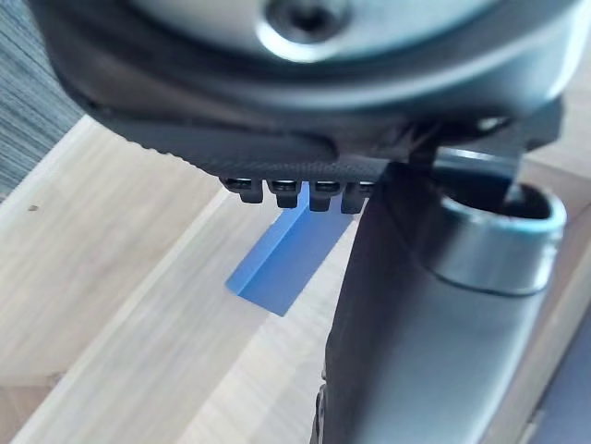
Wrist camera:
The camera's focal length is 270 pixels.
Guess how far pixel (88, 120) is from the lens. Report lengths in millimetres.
567 mm
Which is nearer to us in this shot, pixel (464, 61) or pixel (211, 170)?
Pixel (464, 61)
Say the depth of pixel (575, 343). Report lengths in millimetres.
263 mm
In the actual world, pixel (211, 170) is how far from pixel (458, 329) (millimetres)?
75 mm
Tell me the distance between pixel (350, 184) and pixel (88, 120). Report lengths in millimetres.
692 mm
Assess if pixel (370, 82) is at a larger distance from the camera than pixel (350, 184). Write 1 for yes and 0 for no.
0
